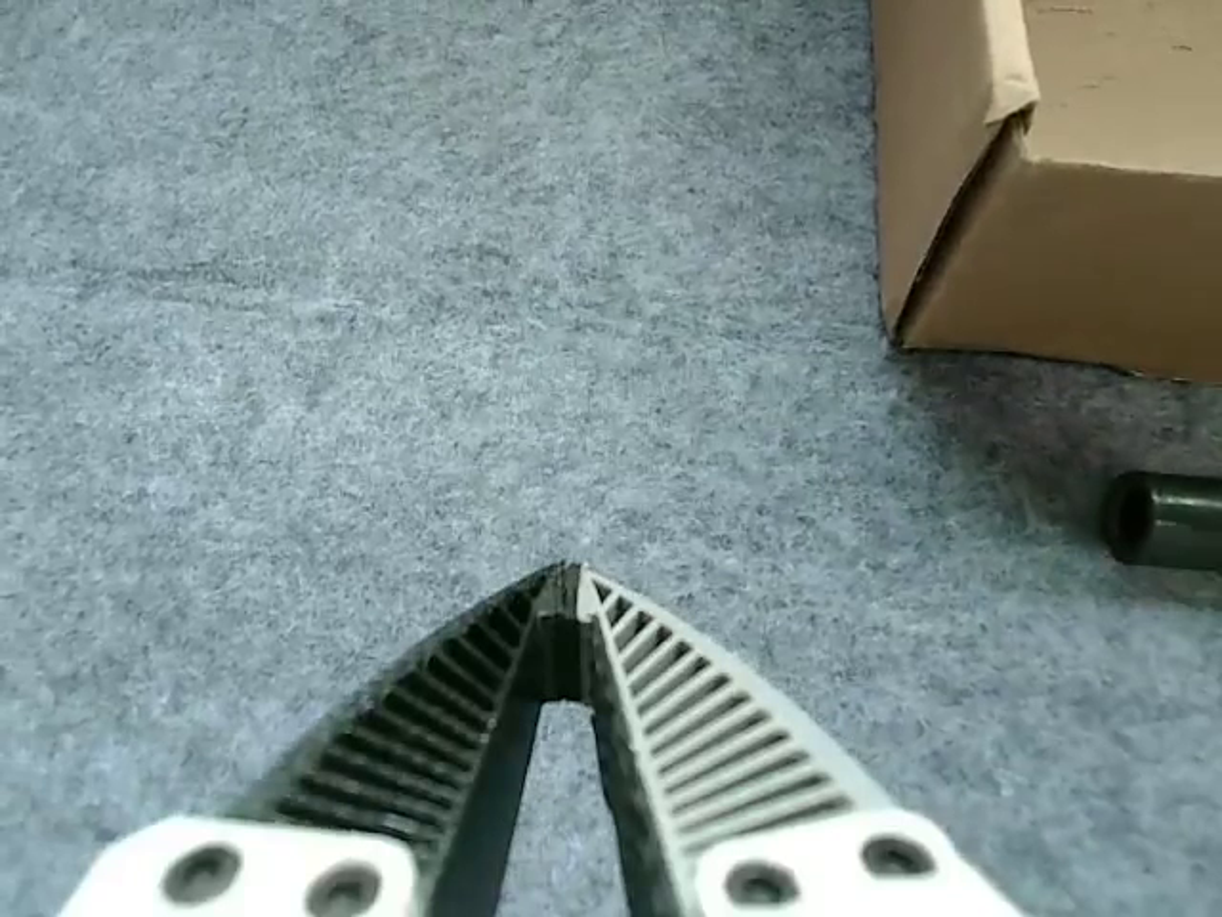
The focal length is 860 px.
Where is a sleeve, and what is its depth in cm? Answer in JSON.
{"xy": [1161, 518], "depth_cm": 15.4}
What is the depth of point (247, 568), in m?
0.170
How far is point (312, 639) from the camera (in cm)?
16.4
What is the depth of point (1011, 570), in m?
0.166
